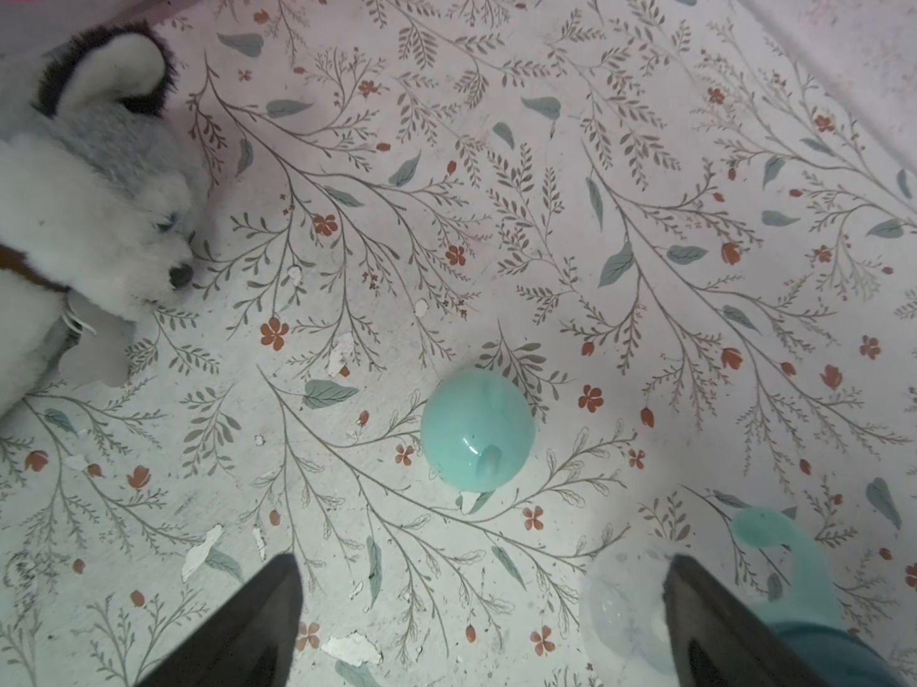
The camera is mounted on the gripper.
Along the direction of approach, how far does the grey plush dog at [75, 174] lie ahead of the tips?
Something like 13.4 centimetres.
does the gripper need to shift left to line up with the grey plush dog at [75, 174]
yes
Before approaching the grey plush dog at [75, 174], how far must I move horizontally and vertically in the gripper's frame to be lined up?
Move the gripper 18.4 centimetres left and 6.8 centimetres up.
